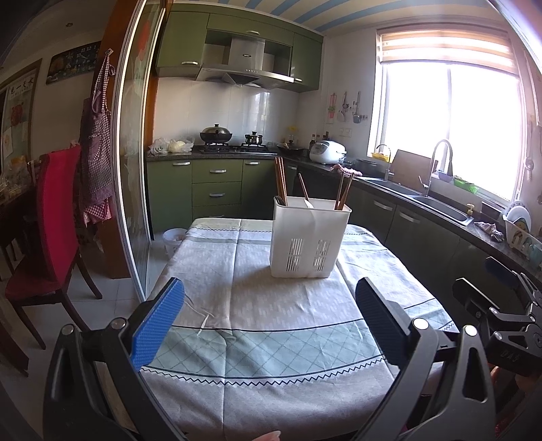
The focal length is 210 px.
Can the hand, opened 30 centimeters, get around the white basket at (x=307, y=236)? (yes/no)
yes

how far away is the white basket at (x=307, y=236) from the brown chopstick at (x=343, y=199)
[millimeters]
108

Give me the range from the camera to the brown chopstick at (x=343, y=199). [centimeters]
40.2

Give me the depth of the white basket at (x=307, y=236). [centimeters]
38.2

